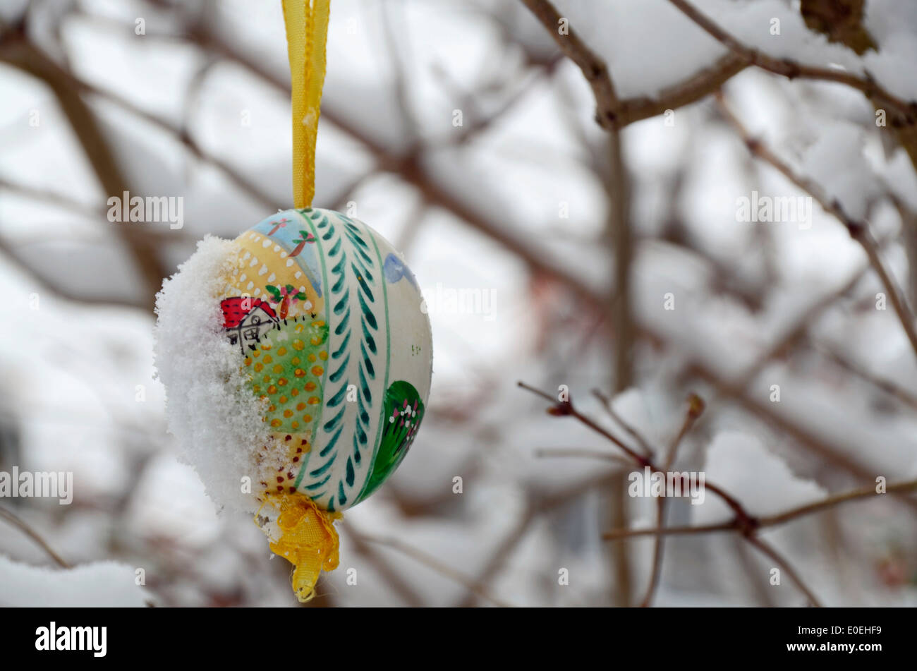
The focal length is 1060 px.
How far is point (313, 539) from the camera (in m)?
0.215
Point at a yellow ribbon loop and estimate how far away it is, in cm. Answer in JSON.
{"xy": [302, 539], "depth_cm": 21.4}
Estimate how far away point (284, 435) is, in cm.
20.8
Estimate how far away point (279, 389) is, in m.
0.206
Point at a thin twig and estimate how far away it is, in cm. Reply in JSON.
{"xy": [662, 501], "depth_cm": 25.8}
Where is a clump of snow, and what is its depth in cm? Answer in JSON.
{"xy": [207, 379], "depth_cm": 20.5}
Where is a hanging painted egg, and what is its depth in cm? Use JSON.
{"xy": [294, 373], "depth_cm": 20.6}
